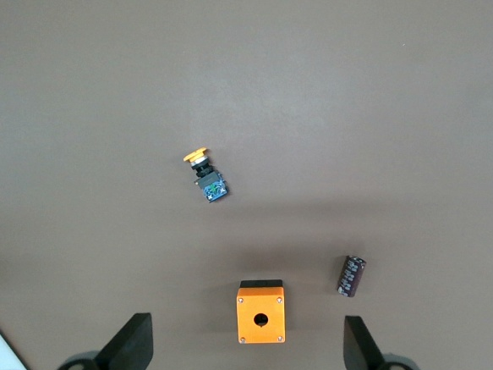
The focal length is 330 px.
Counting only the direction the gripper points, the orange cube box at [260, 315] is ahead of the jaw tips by 32.6 cm.
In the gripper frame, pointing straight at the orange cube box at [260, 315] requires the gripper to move down.
